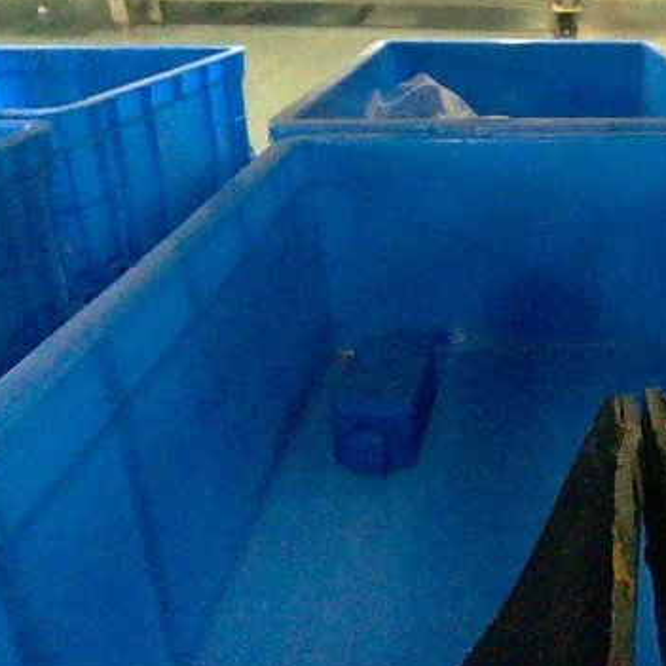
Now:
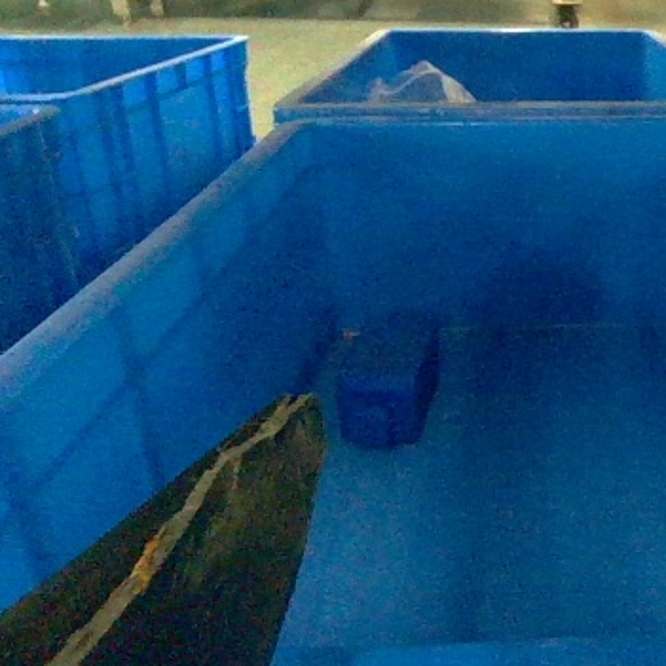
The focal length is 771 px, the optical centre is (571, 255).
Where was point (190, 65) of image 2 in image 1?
[187, 76]
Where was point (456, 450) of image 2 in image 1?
[452, 475]
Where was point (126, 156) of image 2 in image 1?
[120, 170]
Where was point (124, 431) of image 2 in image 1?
[108, 469]
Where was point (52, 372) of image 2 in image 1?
[31, 413]
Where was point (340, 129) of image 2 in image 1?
[336, 147]
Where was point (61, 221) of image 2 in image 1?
[53, 237]
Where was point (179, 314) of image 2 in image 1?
[168, 343]
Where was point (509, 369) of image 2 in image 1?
[507, 389]
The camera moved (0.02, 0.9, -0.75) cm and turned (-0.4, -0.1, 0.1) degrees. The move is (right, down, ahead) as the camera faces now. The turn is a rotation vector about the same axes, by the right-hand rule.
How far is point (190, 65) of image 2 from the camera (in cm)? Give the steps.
In image 1: (187, 76)
Lens distortion: small
With the camera's turn undone = (187, 76) rotated by (0.4, 0.1, -0.1) degrees = (188, 71)
Parallax in y = 71 - 65 = 6 px, too small to triangulate
Depth: about 77.7 cm
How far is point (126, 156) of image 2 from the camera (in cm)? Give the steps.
In image 1: (120, 170)
Lens distortion: small
With the camera's turn undone = (120, 170) rotated by (0.4, 0.1, -0.1) degrees = (121, 165)
Parallax in y = 165 - 156 = 9 px, too small to triangulate
Depth: about 65.6 cm
